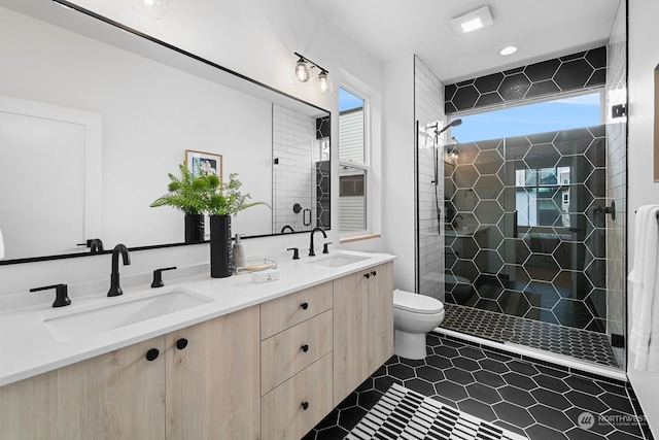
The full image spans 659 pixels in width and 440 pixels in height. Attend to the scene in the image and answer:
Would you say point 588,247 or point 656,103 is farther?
point 588,247

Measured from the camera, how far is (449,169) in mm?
3377

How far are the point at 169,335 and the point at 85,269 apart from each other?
562 mm

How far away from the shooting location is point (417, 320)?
2.31m

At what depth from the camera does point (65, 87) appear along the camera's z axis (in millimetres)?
1130

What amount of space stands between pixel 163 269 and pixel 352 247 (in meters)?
1.62

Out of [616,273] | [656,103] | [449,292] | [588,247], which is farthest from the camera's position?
[449,292]

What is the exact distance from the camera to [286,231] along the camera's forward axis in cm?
210

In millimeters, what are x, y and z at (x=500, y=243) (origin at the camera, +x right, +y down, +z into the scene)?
(1735, 240, 3135)

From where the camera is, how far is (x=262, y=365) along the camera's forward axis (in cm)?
121

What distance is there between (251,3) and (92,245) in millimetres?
1573

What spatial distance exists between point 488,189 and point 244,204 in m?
2.53

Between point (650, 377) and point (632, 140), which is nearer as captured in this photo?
point (650, 377)

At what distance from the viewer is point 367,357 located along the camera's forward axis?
6.30ft

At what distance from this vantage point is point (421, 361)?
2379 mm

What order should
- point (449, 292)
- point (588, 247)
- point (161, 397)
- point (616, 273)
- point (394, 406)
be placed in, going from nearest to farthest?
1. point (161, 397)
2. point (394, 406)
3. point (616, 273)
4. point (588, 247)
5. point (449, 292)

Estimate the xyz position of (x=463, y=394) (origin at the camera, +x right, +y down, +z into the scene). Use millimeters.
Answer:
(851, 1102, 1961)

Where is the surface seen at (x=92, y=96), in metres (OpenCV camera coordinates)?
(-0.92, -0.48, 1.20)

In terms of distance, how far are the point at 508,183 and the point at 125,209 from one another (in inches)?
125

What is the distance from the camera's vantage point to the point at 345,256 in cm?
226

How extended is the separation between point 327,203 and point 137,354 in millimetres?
1733

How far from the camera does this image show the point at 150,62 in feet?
4.56

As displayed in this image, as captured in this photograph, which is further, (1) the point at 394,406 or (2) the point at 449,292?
(2) the point at 449,292
